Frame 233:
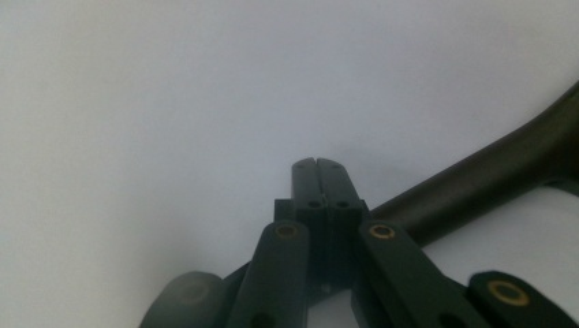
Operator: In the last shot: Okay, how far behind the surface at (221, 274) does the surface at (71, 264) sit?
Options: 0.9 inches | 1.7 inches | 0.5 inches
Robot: 0.9 inches
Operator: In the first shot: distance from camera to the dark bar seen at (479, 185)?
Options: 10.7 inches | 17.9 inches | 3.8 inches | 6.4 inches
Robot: 3.8 inches
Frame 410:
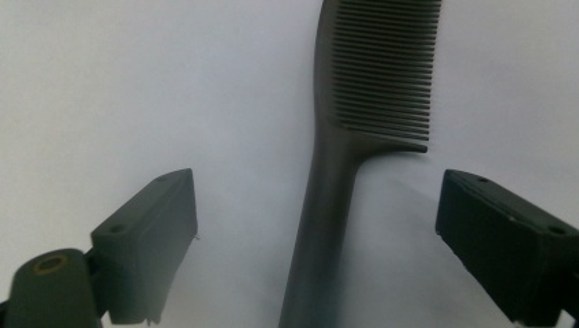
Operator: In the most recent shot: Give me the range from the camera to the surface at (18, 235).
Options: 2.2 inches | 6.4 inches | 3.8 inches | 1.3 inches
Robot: 6.4 inches
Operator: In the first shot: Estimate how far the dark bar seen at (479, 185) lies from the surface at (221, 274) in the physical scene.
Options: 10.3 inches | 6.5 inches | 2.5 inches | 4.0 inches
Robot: 4.0 inches
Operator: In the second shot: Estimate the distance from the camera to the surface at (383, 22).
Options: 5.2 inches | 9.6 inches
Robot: 5.2 inches
